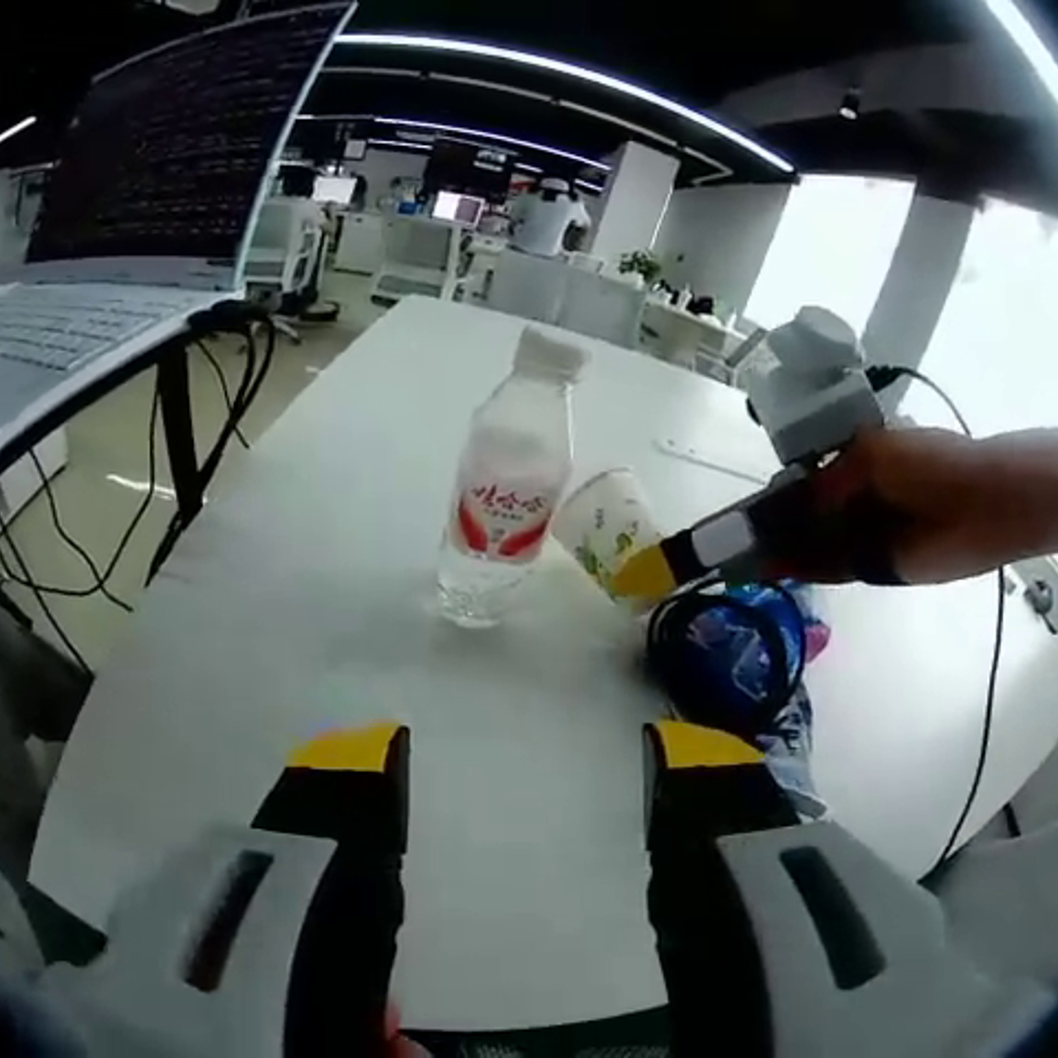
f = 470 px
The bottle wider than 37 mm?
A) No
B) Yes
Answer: B
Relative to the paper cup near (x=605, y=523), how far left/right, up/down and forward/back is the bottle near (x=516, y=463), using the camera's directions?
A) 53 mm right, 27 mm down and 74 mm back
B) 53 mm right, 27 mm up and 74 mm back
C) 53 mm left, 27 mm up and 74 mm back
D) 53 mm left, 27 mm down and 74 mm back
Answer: C
